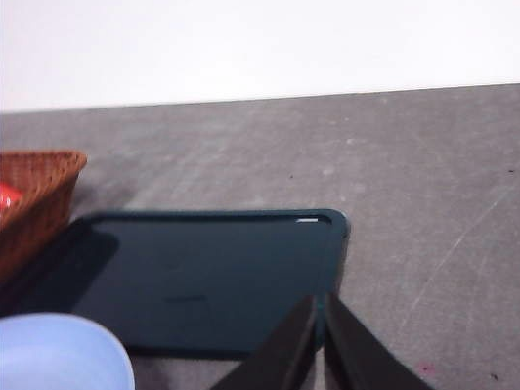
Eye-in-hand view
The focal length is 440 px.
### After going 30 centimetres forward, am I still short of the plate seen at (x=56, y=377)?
No

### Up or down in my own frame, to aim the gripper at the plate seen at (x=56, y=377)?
Down

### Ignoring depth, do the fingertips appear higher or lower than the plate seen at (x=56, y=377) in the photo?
Higher

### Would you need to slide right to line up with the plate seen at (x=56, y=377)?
No

